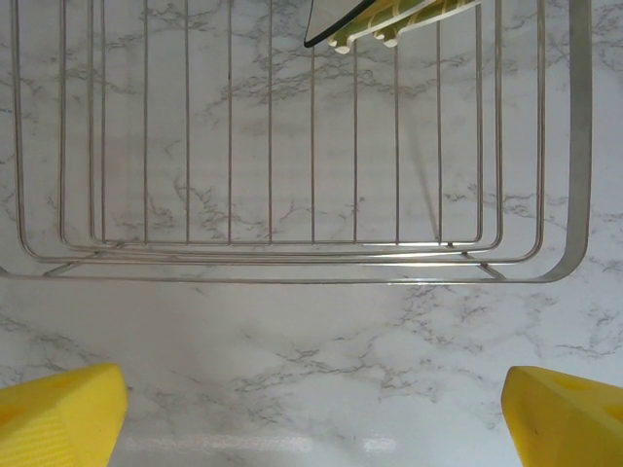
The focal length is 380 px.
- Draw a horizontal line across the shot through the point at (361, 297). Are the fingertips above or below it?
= below
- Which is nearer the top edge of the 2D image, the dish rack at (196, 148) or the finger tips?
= the dish rack at (196, 148)
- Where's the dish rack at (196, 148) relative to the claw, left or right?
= left
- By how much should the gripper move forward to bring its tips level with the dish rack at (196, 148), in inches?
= 9.0
